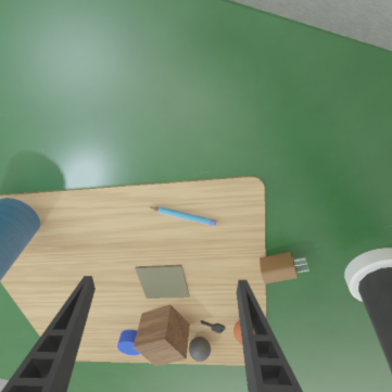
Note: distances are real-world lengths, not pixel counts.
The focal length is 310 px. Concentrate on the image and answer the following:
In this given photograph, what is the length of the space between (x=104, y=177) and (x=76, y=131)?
6.5 centimetres

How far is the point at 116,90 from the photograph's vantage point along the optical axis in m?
0.316

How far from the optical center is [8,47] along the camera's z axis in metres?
0.298

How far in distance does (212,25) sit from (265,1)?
0.817m

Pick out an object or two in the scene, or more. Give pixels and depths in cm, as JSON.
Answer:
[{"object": "tile", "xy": [163, 281], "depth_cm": 47.6}, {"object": "pen", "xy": [184, 215], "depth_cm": 39.3}, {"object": "block", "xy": [162, 335], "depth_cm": 47.2}, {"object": "charger", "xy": [281, 267], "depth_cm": 40.5}, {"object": "cylinder", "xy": [127, 342], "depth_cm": 55.0}, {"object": "ball", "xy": [200, 349], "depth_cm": 53.1}]

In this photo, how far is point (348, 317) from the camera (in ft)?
1.646

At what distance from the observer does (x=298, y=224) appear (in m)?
0.401

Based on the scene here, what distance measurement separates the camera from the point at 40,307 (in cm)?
55.1

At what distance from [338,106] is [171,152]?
17.9cm

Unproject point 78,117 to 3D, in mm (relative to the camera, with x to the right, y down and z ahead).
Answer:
(-132, -88, 337)

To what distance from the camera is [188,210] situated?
39.7 centimetres

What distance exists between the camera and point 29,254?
470mm

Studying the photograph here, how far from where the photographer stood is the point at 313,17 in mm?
956

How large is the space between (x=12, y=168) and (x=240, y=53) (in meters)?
0.308

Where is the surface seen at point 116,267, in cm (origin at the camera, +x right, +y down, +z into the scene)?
(-12.4, 11.0, 47.2)
